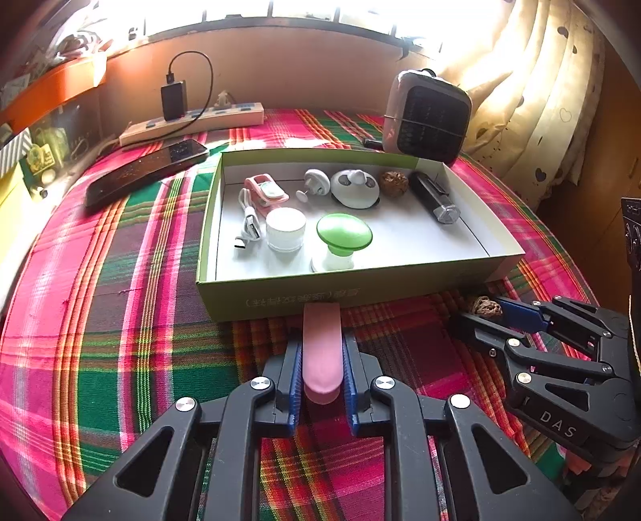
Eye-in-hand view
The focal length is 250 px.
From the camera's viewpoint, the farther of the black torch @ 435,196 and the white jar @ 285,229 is the black torch.
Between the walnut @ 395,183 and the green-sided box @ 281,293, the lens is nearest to the green-sided box.
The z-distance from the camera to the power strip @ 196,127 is 31 centimetres.
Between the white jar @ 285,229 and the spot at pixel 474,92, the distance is 57 centimetres.
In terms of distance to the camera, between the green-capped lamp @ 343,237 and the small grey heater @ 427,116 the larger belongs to the small grey heater.
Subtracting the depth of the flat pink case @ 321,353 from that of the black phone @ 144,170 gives 11 centimetres.
